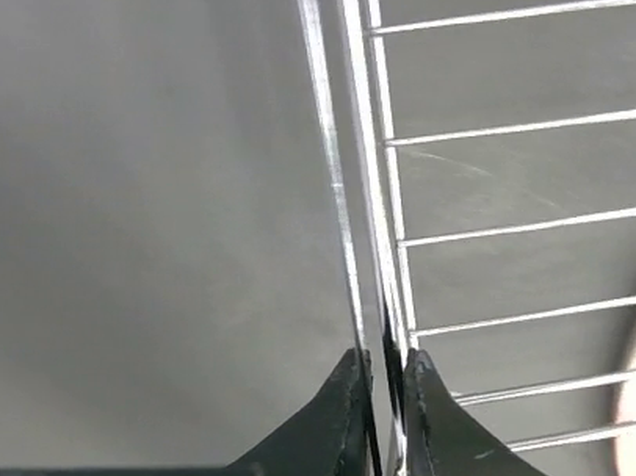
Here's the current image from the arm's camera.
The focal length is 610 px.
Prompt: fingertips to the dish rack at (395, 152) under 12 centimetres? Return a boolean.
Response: True

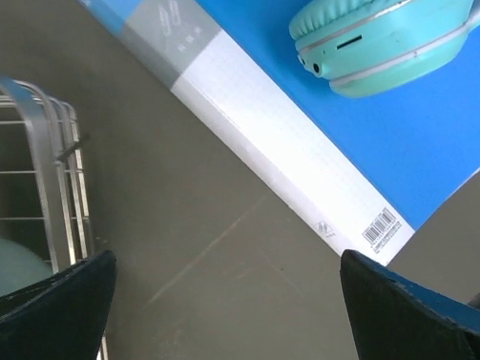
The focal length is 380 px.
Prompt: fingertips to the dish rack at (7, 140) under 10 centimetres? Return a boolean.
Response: False

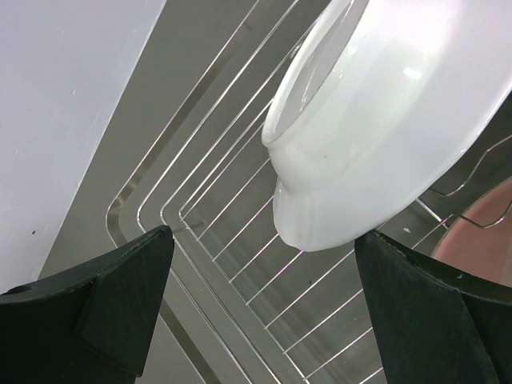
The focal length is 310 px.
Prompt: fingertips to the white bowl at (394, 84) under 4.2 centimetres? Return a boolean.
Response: False

